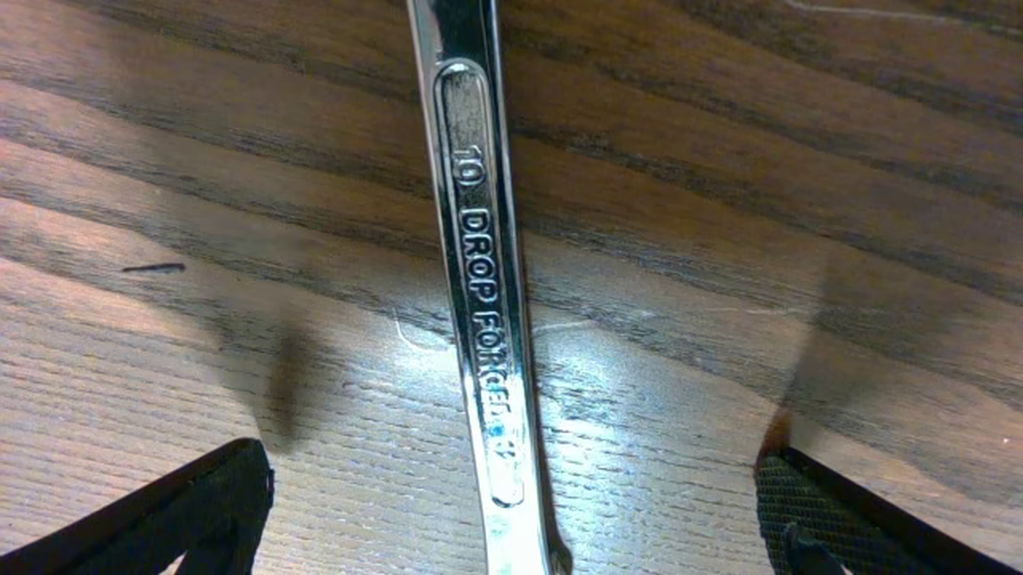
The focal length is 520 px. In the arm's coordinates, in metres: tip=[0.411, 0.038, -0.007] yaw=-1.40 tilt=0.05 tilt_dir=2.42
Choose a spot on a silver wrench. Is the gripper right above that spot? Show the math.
Silver wrench: at (456, 37)
Going straight down, the gripper lands at: (509, 471)
Offset right in the picture ≈ -0.007 m
Offset up in the picture ≈ 0.072 m
Picture right, in the arm's axes = (cos(yaw), sin(yaw)) = (cos(-1.40), sin(-1.40)) = (0.170, -0.985)
Picture up, in the arm's axes = (-sin(yaw), cos(yaw)) = (0.985, 0.170)
Move = offset right × picture right + offset up × picture up = -0.007 × (0.170, -0.985) + 0.072 × (0.985, 0.170) = (0.070, 0.019) m
New position = tip + move = (0.411, 0.038) + (0.070, 0.019) = (0.481, 0.057) m
Distance to move = √(0.070² + 0.019²) = 0.073 m
Lined up (within 0.02 m)? 0.073 ≥ 0.02, so no
